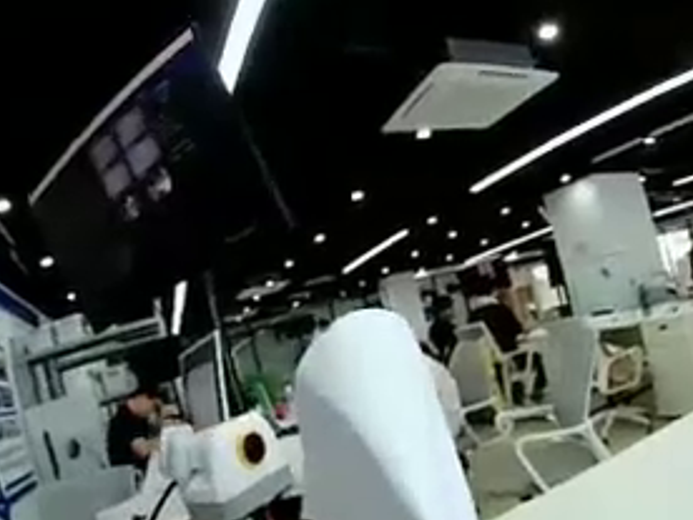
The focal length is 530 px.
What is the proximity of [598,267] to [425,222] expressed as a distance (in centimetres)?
195.3

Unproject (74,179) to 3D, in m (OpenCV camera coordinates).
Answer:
(-0.541, -0.186, 0.950)

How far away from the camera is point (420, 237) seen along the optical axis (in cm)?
560.9

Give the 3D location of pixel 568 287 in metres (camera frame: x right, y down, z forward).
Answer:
(2.400, 0.238, 5.406)

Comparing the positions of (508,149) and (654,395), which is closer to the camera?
(654,395)

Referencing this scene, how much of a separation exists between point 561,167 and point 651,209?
1248 millimetres

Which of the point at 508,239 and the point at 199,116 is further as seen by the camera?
the point at 508,239

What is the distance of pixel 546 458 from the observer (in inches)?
77.24

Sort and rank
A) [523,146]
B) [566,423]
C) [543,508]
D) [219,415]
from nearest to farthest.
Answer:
[543,508], [219,415], [566,423], [523,146]

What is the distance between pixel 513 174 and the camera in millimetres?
5635

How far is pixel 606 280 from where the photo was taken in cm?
518.2

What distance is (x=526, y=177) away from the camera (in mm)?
5715

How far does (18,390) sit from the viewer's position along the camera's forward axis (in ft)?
12.882

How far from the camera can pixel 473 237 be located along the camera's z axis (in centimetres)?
558.0

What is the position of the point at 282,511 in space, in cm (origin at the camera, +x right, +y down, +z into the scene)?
(-5.3, 18.5, 36.3)

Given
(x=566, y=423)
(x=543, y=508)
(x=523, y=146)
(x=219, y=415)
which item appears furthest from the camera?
(x=523, y=146)

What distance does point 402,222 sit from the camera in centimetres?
602.3

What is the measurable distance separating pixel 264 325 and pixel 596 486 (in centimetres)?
497.2

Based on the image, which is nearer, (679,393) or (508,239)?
(679,393)

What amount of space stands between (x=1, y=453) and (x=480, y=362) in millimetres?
3374

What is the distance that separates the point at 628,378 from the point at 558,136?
252.9 cm

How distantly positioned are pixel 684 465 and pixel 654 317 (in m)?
2.918

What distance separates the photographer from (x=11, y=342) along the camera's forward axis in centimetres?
408.6
